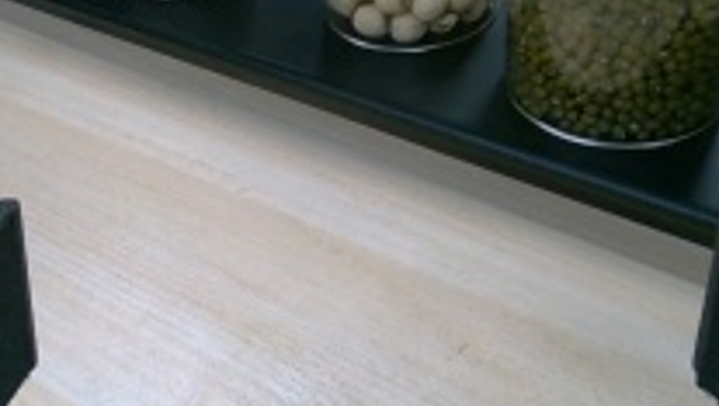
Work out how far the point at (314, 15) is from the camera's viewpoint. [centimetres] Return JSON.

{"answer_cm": 33.2}

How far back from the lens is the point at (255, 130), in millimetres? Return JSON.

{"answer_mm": 291}

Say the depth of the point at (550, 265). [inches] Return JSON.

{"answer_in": 9.2}

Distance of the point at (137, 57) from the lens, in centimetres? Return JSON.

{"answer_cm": 33.6}

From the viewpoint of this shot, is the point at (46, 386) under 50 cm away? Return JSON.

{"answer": true}

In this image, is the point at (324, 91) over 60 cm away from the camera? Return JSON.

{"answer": false}

